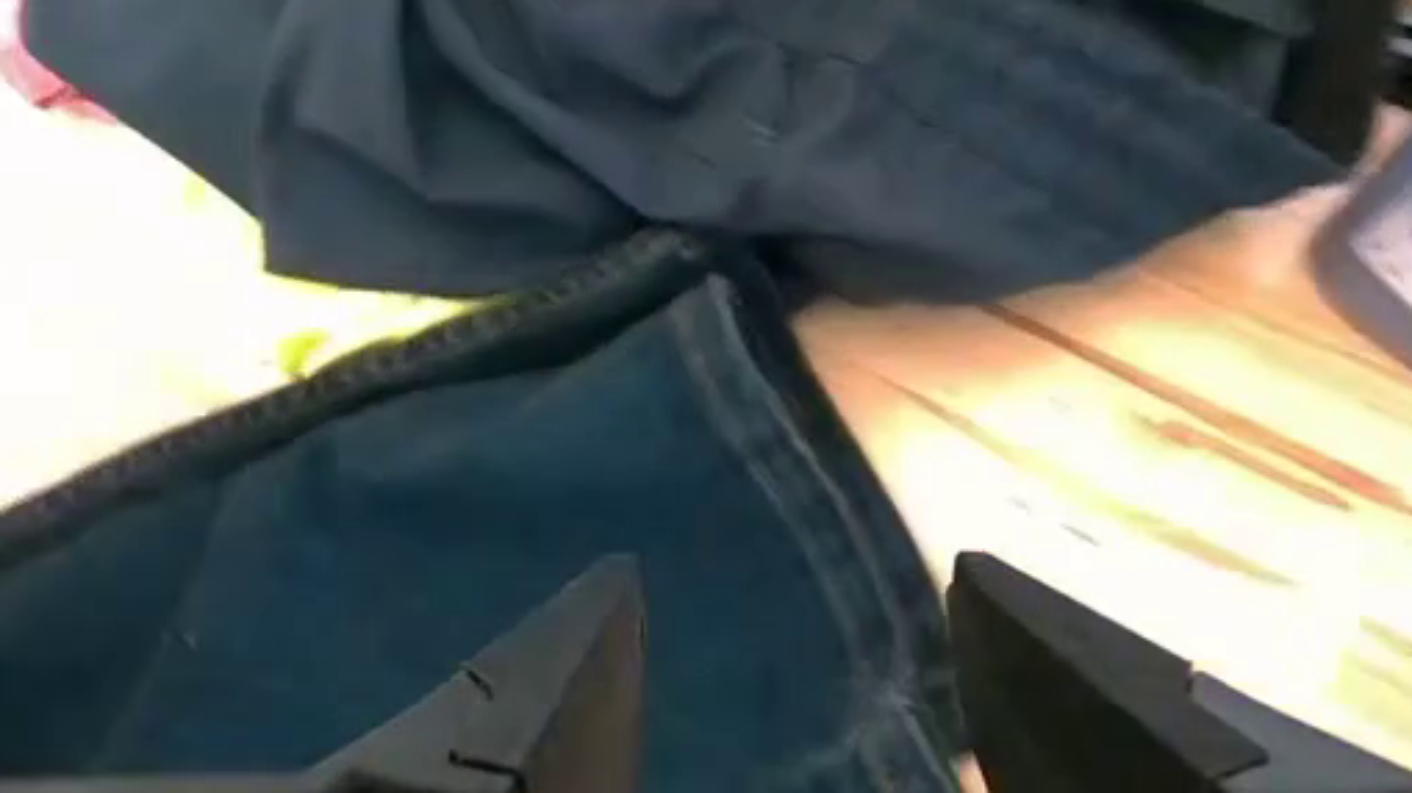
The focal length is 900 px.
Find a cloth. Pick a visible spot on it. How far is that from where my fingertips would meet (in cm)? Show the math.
Where the fingertips would meet: at (817, 601), depth ≈ 10.9 cm
Cloth: at (464, 106), depth ≈ 26.3 cm
Forward = object depth - fingertip depth = 26.3 - 10.9 = 15.4 cm
Right of the fingertips ≈ -8.8 cm
Down from the fingertips ≈ -11.9 cm
Straight-line distance = √(forward² + right² + down²) = √(15.4² + (-8.8)² + (-11.9)²) = 21.4 cm
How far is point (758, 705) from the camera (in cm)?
27.1
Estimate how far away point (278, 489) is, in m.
0.29
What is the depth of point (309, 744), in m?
0.27
